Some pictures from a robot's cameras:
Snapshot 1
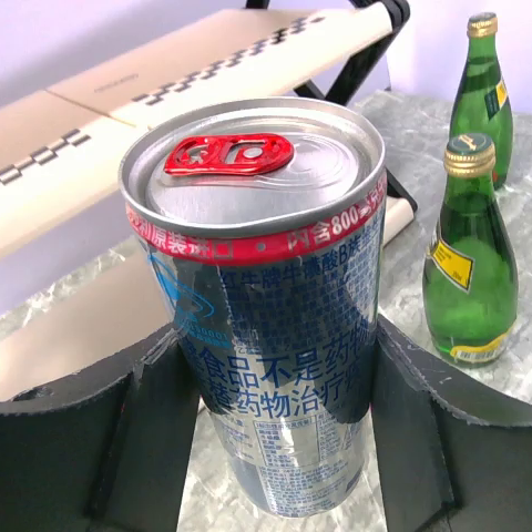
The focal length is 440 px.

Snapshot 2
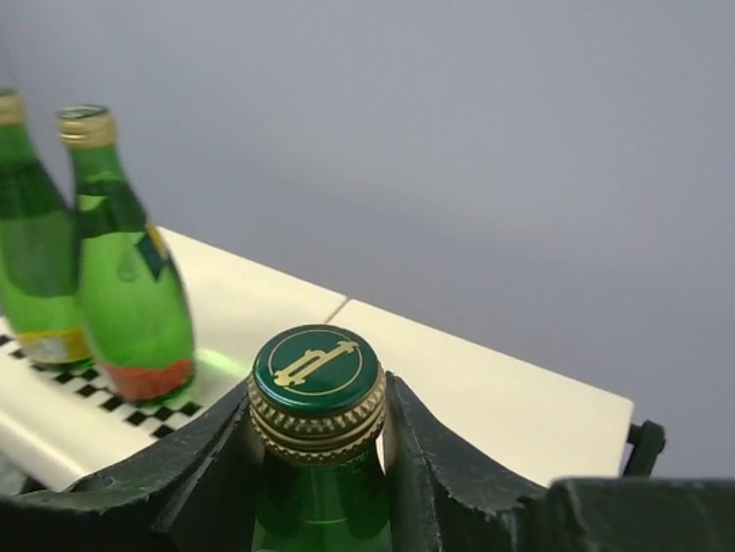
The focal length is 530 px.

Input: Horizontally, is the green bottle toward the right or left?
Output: Left.
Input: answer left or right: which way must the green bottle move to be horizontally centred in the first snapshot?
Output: Left.
